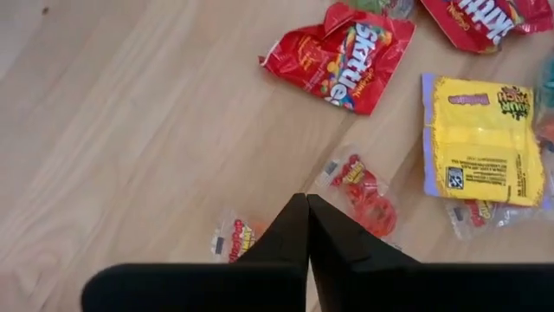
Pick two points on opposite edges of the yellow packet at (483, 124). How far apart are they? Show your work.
True size ~ 7.8 cm
Opposite edges: (475, 200), (488, 82)
Size in the image = sqrt((488 - 475)**2 + (200 - 82)**2) = 119 px
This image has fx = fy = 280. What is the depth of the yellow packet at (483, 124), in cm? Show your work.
Distance from the camera = focal length * true size / size in the image = 280 * 7.8 / 119 = 18.4 cm
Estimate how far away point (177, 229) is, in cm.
17.6
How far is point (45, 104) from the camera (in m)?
0.17
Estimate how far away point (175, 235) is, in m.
0.18
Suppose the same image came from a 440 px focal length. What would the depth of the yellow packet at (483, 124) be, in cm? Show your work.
Distance from the camera = focal length * true size / size in the image = 440 * 7.8 / 119 = 28.8 cm
